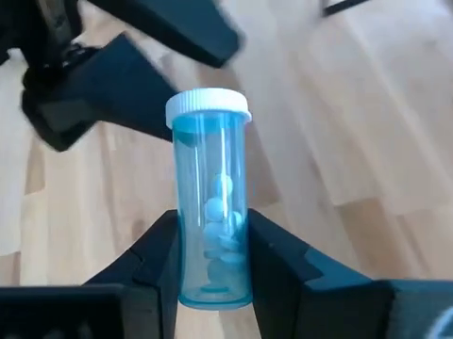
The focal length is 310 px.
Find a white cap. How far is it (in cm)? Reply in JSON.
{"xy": [191, 102], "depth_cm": 9.2}
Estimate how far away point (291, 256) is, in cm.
7.0
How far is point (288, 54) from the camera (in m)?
0.351
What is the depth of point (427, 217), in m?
0.259
